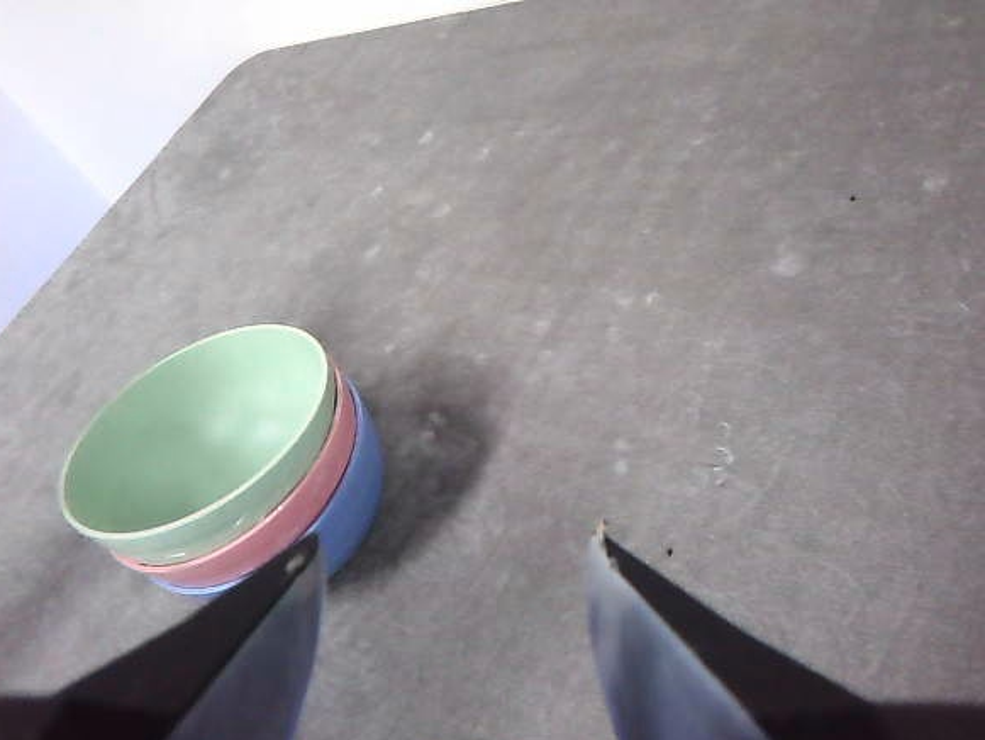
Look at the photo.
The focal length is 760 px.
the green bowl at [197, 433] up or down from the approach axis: down
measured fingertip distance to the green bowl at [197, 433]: 38 centimeters
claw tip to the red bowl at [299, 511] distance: 24 centimeters
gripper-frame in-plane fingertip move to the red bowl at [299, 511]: left: 7 centimeters; down: 11 centimeters
